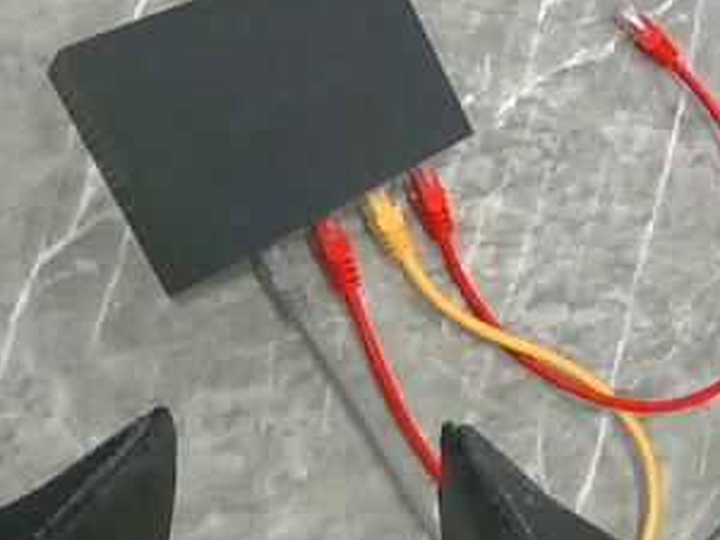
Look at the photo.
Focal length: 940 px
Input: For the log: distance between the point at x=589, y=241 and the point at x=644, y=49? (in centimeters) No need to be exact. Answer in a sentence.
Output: The vector from the point at x=589, y=241 to the point at x=644, y=49 has a length of 12 cm.
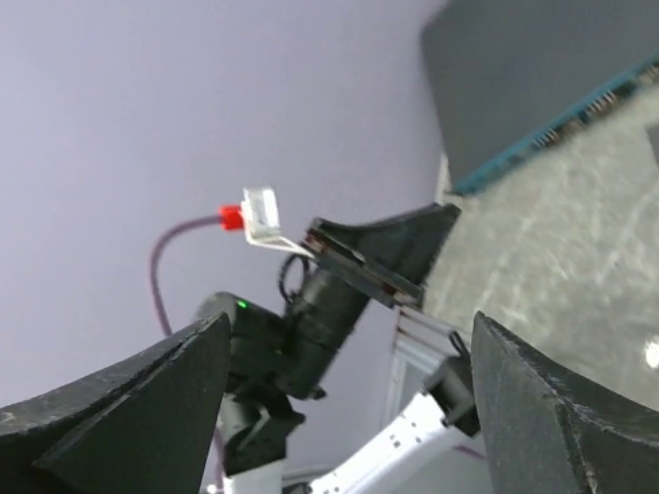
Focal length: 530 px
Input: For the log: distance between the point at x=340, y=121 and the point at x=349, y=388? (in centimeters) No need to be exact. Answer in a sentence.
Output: The vector from the point at x=340, y=121 to the point at x=349, y=388 has a length of 44 cm.
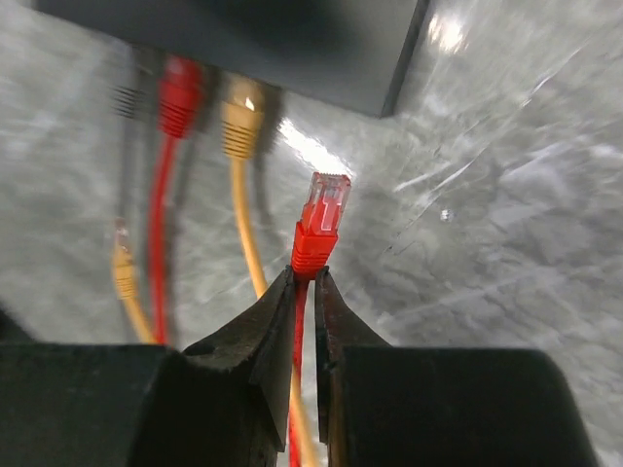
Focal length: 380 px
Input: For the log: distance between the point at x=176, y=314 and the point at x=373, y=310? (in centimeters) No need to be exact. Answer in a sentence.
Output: The vector from the point at x=176, y=314 to the point at x=373, y=310 has a length of 12 cm.
